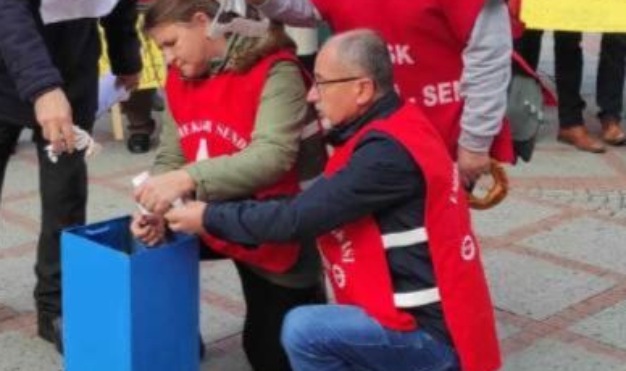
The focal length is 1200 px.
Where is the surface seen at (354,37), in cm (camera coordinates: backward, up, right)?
(-306, 38, 10)

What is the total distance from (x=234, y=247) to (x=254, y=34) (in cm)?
60

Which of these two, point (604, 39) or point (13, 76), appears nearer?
point (13, 76)

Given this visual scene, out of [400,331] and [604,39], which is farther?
[604,39]

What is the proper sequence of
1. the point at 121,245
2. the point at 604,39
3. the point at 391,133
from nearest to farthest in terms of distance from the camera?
the point at 391,133, the point at 121,245, the point at 604,39

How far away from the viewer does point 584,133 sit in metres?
6.99

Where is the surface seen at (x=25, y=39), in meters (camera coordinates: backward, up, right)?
(-3.42, 0.42, -0.84)

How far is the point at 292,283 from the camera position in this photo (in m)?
3.57

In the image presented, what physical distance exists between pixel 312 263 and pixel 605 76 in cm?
396

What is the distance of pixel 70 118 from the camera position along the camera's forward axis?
10.9ft

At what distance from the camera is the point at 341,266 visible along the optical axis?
10.3 feet

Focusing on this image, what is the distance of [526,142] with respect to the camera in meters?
3.52

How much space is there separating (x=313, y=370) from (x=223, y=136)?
0.76 m

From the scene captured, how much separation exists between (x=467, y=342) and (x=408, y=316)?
16 cm

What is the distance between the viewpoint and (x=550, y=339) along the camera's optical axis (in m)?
4.21

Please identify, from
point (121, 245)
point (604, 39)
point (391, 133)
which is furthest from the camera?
point (604, 39)

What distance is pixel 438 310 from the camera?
311 centimetres

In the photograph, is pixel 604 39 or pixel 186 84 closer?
pixel 186 84

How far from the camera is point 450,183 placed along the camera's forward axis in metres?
3.07

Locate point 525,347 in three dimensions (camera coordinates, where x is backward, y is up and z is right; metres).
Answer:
(-4.13, -0.54, 0.71)

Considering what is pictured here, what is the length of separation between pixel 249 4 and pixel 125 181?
9.42ft

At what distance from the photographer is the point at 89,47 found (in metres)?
3.89

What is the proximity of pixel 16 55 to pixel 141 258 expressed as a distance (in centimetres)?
76
